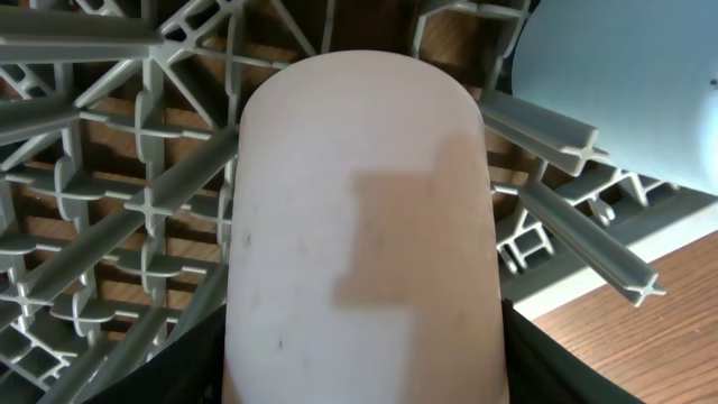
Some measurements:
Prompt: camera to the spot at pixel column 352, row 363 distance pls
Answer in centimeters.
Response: 6.8 centimeters

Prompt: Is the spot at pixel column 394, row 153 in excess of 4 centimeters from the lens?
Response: Yes

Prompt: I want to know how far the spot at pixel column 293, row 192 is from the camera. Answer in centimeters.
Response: 7.9 centimeters

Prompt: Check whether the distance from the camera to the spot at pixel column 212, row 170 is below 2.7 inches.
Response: No

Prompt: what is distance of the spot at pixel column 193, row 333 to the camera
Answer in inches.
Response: 3.1 inches

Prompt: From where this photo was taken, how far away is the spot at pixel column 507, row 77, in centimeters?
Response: 15.6 centimeters

